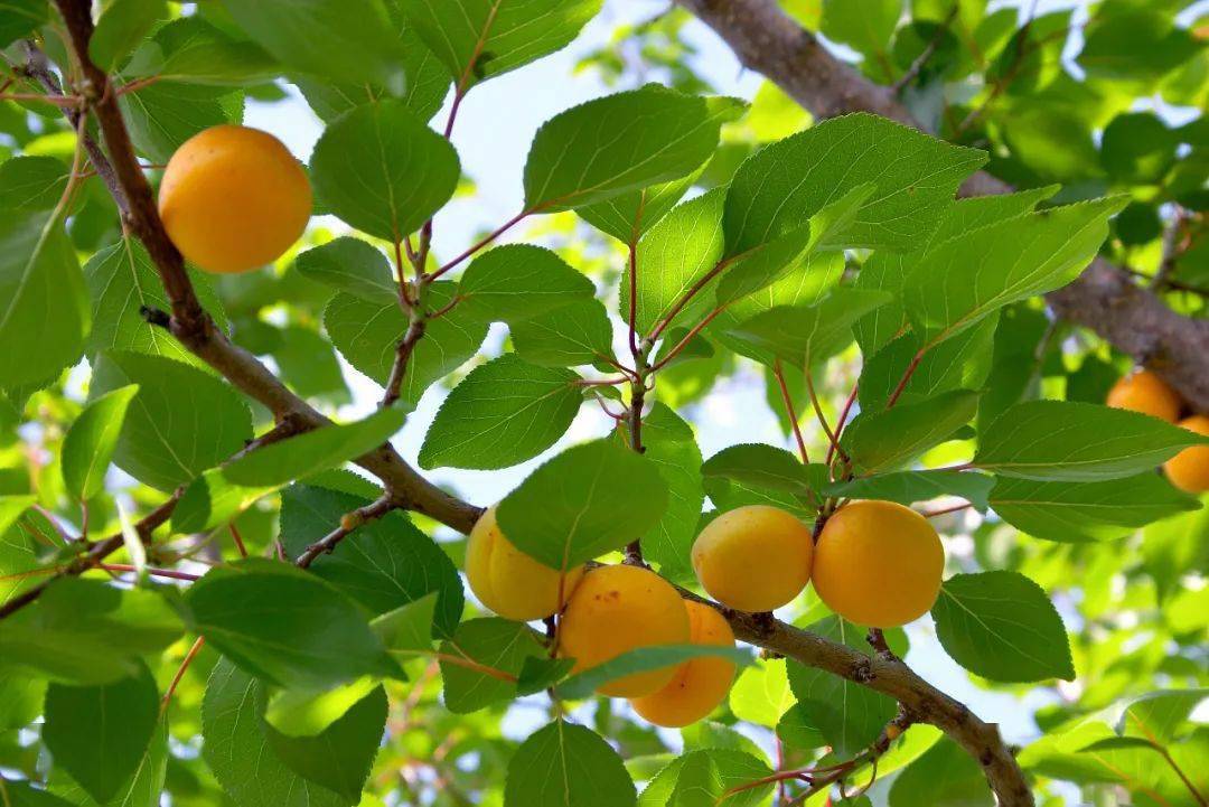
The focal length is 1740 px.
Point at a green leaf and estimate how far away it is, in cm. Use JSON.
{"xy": [840, 171], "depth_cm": 55.3}
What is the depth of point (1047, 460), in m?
0.54
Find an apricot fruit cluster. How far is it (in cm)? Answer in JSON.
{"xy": [841, 562], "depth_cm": 53.3}
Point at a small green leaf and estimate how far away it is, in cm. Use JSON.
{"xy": [284, 625], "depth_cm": 45.7}
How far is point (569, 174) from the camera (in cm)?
51.8
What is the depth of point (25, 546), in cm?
54.9
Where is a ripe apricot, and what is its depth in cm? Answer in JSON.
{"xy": [233, 198], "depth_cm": 47.0}
